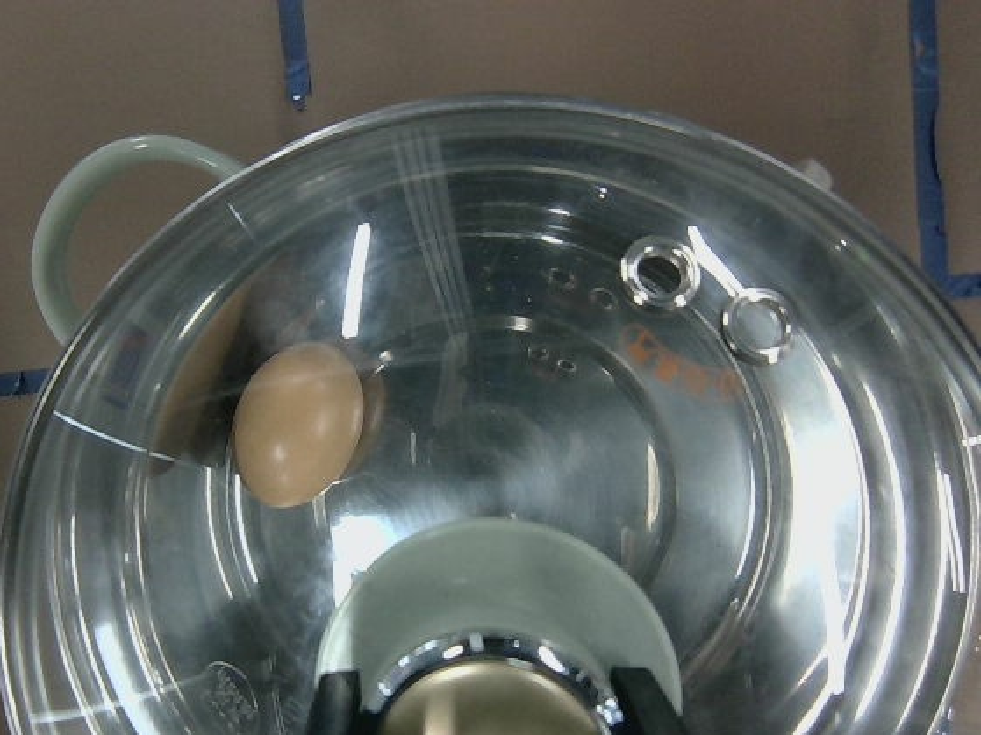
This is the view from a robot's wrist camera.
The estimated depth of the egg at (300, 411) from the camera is 27 cm.
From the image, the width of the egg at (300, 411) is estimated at 4 cm.
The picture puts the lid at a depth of 29 cm.
